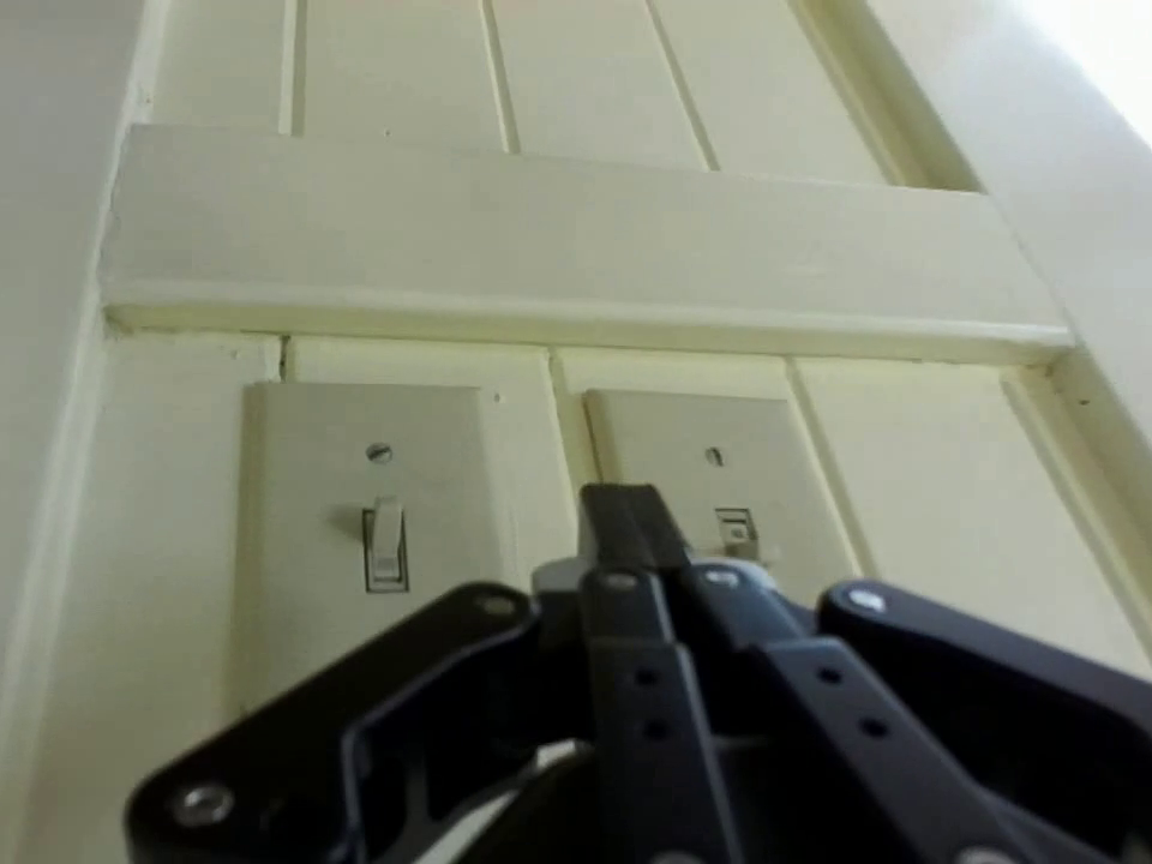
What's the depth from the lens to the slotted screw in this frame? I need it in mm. 236 mm
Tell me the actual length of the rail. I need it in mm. 307 mm
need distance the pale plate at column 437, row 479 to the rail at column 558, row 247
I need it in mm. 92 mm
